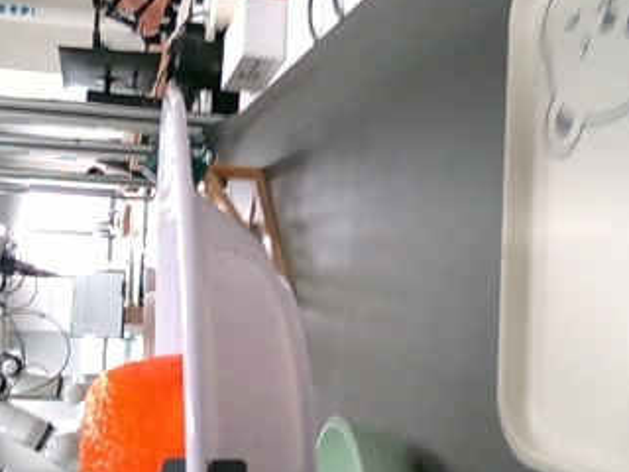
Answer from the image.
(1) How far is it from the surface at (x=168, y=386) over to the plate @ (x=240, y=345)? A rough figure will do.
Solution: ~34 millimeters.
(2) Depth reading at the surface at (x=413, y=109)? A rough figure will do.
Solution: ~597 millimeters.
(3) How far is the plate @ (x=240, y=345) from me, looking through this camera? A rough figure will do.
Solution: ~178 millimeters.
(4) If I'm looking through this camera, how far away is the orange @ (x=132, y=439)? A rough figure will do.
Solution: ~190 millimeters.
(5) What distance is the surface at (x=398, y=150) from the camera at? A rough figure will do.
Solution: ~623 millimeters.
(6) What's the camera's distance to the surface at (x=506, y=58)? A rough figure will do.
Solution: ~461 millimeters.
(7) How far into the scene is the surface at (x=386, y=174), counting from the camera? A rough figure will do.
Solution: ~644 millimeters.
